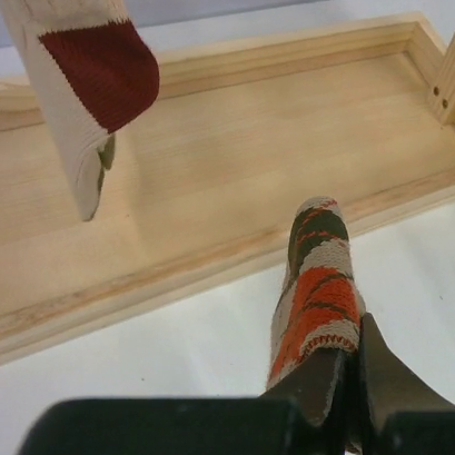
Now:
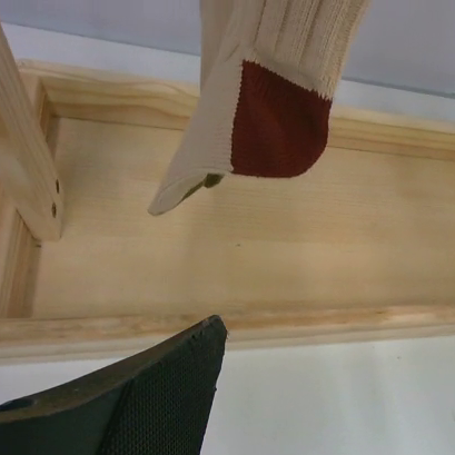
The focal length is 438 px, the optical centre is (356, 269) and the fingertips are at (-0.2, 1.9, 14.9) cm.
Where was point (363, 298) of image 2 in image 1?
[266, 224]
